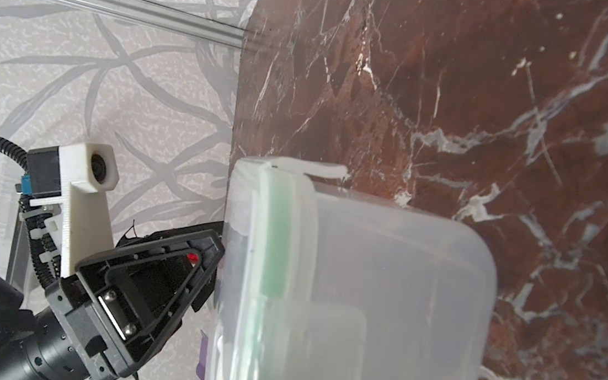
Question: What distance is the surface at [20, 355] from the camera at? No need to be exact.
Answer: 9 in

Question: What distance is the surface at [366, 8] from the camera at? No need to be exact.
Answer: 11 in

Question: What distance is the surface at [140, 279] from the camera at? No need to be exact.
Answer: 9 in

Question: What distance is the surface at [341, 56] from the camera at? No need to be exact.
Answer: 12 in

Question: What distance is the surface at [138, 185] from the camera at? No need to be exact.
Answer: 29 in

